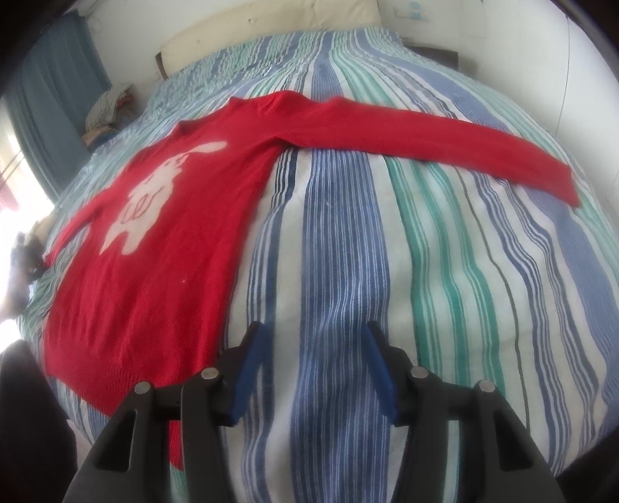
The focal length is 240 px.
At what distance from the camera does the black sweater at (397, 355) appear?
black sweater not visible

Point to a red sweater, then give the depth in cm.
(162, 240), 18.6 cm

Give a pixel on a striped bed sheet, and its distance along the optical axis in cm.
(336, 231), 15.1 cm

